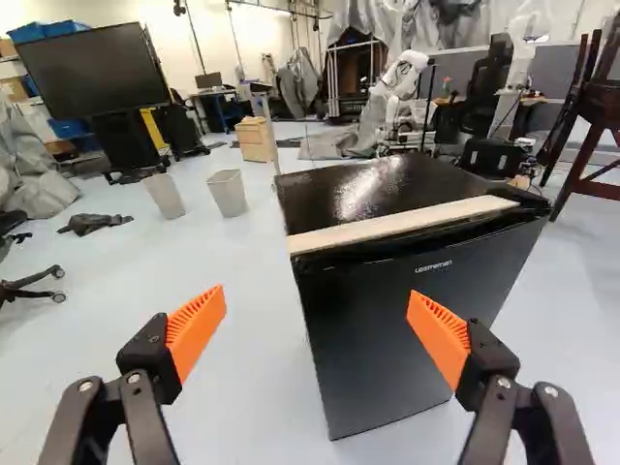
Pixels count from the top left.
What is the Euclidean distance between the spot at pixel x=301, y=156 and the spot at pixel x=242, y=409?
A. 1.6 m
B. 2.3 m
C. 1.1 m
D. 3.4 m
D. 3.4 m
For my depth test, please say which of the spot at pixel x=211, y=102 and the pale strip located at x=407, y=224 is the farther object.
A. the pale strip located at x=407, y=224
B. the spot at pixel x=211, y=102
B. the spot at pixel x=211, y=102
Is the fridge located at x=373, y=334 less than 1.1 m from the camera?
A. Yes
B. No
A. Yes
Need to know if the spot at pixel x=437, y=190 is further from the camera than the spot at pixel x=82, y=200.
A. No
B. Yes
A. No
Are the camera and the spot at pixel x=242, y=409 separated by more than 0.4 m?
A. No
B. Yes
B. Yes
